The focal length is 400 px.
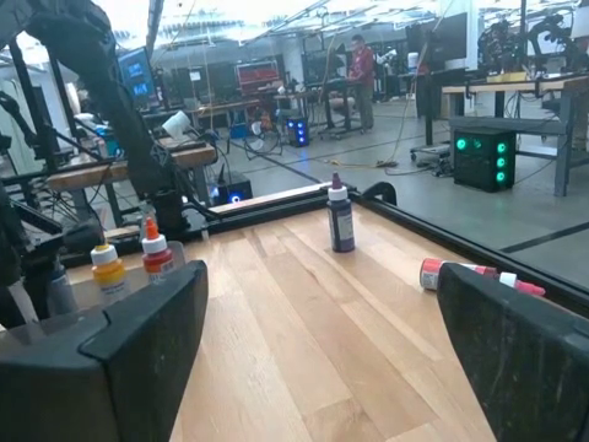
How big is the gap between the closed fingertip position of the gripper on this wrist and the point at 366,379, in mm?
272

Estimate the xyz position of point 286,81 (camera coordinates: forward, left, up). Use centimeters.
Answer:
(459.0, 9.2, 161.4)

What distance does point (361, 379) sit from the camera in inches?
13.68

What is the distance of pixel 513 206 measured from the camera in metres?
2.802

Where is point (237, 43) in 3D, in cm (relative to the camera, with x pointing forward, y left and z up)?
(435.8, 63.1, 196.2)

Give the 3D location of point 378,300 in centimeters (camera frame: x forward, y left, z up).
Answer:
(46.4, -9.8, -9.2)

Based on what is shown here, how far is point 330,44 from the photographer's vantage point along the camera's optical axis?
4.422 m

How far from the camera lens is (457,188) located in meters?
3.311

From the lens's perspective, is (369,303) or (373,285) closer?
(369,303)

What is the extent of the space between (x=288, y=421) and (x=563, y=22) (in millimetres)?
3172

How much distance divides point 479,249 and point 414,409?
0.907 ft

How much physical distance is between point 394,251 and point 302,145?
424.7 centimetres

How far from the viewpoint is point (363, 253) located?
58.8cm

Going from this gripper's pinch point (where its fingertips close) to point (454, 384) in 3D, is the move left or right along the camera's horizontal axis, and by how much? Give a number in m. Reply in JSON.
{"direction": "right", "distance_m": 0.124}

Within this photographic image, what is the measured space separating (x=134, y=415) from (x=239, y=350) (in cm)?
35.8

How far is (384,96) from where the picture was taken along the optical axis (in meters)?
4.726

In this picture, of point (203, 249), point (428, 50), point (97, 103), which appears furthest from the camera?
point (428, 50)

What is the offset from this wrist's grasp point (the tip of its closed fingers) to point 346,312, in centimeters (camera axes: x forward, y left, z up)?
(34.0, -5.1, -8.5)

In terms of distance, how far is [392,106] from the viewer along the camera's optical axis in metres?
4.854

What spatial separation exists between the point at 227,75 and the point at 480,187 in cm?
288.0

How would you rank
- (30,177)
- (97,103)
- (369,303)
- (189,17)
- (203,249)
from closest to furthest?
(369,303) < (97,103) < (203,249) < (30,177) < (189,17)

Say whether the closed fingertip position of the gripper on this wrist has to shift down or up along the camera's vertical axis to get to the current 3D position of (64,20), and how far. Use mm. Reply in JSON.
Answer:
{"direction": "up", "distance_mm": 260}

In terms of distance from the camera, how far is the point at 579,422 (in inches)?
2.48

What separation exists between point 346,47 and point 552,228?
3096 mm

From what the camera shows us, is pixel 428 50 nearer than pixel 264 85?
Yes

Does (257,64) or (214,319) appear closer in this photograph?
(214,319)

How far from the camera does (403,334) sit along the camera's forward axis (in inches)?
15.67
